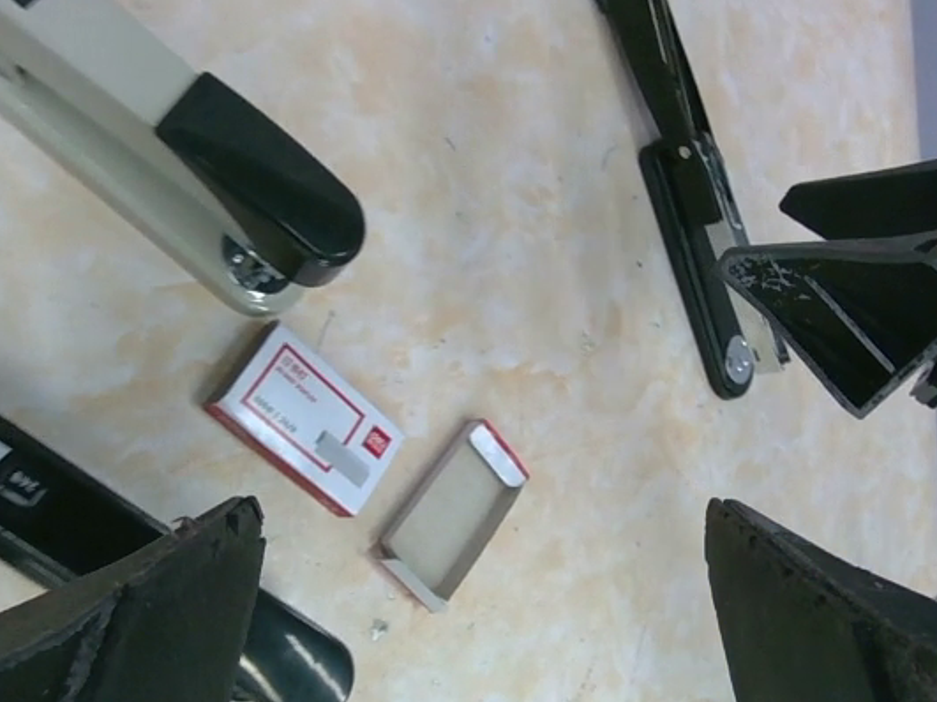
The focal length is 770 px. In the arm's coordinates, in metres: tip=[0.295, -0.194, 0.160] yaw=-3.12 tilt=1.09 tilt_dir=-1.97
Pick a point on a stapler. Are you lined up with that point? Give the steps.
Stapler: at (186, 159)
Spot straight below the gripper: (219, 499)
Offset right in the image: about -0.032 m
Offset up in the image: about 0.095 m
Image right, in the arm's axes = (cos(yaw), sin(yaw)) = (cos(-3.12), sin(-3.12)) = (-1.000, -0.022)
Image up, in the arm's axes = (-sin(yaw), cos(yaw)) = (0.022, -1.000)
Move = offset right * image right + offset up * image up = -0.032 * (-1.000, -0.022) + 0.095 * (0.022, -1.000) = (0.034, -0.094) m
Target = tip + move = (0.295, -0.194) + (0.034, -0.094) = (0.329, -0.288) m
Distance to move = sqrt(0.034^2 + (-0.094)^2) = 0.100 m
Lined up (within 0.02 m)? 0.100 >= 0.02, so no
